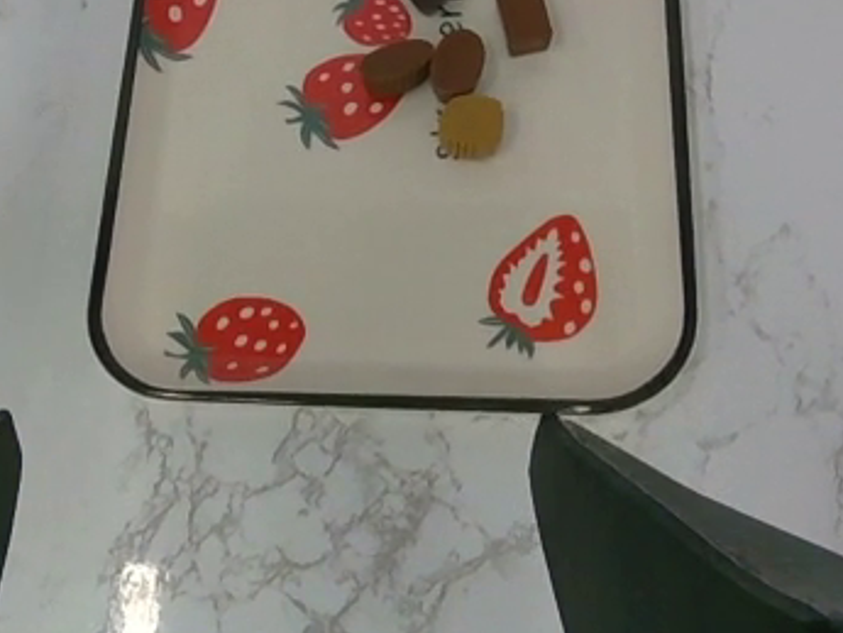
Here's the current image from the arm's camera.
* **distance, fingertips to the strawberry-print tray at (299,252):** 30.2 cm
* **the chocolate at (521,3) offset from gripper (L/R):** right 11.8 cm
